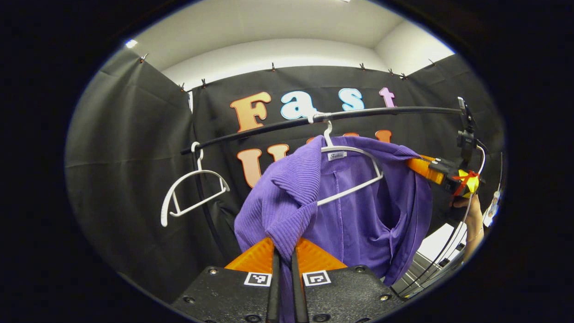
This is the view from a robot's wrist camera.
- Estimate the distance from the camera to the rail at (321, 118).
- approx. 0.283 meters
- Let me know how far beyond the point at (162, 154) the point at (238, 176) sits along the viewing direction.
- approx. 0.396 meters
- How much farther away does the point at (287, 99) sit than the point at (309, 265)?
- approx. 0.797 meters
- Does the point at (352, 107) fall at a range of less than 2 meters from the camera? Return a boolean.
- true
